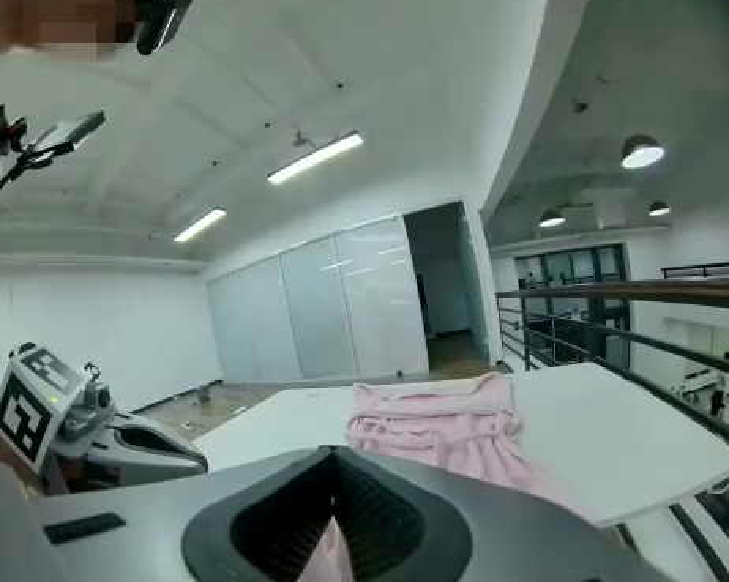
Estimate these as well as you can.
Does the point at (363, 174) appear deeper in the image than the point at (226, 242)? Reply YES or NO.
Answer:
NO.
need distance the point at (127, 221) to the point at (171, 152)
Answer:
The distance is about 6.5 feet.
Distance of the point at (482, 335) from camera < 7 feet? Reply YES or NO.
Answer:
NO.
How far back from the lens is the point at (127, 221)?
Answer:
Somewhere near 10.9 feet.
Give me the range from the camera to the point at (171, 152).
Answer:
Estimated at 8.6 feet.
Compute the depth of the point at (235, 144) in camera coordinates.
Answer:
About 9.8 feet.
What distance is the point at (278, 341) from the camera at?
Answer:
Its depth is about 13.4 feet.
Say how far the point at (235, 144) is from the point at (363, 174).
Answer:
Roughly 6.3 feet in a straight line.
